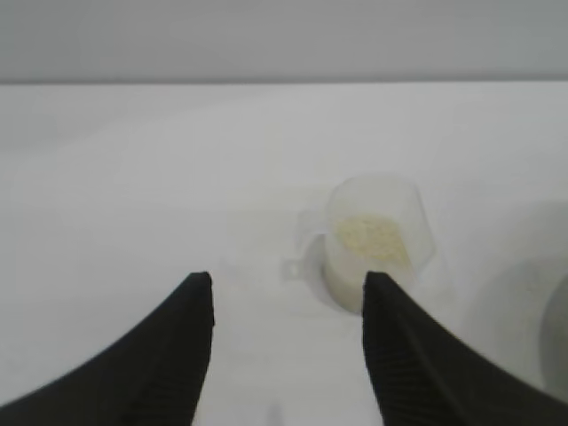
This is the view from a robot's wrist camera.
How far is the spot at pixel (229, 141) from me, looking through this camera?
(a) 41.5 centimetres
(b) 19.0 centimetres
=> a
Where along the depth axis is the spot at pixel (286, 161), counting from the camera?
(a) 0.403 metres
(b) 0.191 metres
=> a
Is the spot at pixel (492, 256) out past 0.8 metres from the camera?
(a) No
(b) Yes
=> a
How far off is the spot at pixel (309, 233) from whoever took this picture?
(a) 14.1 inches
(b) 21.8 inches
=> a
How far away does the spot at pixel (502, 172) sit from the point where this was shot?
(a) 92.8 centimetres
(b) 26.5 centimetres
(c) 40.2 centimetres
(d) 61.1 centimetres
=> c
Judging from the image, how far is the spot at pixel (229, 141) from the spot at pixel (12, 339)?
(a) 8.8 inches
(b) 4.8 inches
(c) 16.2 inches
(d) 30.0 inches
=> a
